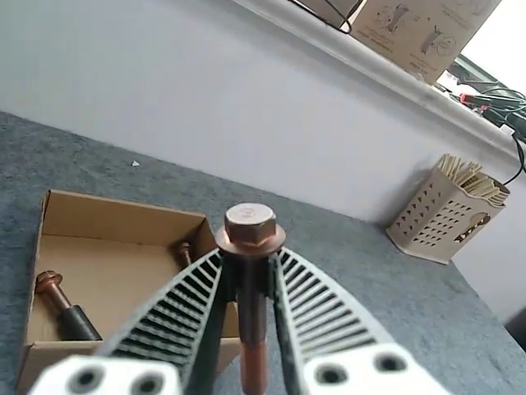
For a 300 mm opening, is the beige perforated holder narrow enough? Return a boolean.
True
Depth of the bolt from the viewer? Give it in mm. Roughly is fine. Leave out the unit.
106
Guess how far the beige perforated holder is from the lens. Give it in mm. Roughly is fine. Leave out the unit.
658
